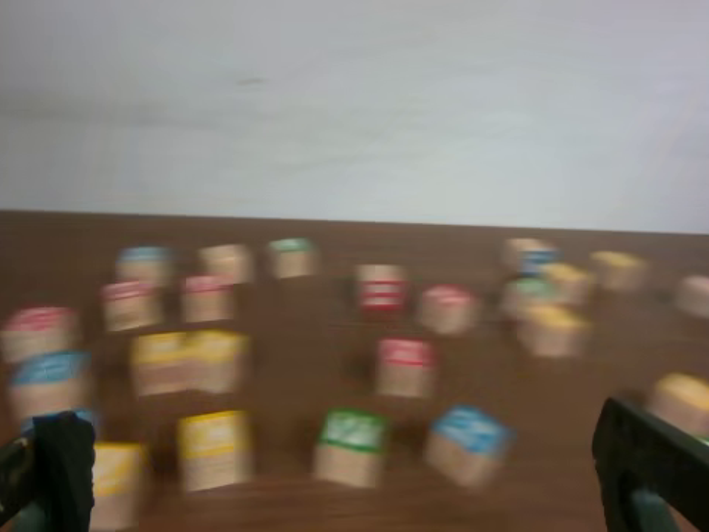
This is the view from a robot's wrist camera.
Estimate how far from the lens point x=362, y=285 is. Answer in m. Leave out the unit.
0.457
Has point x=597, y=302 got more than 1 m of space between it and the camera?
no
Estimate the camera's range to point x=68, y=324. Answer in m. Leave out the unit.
0.395
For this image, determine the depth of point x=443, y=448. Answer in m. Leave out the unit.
0.299
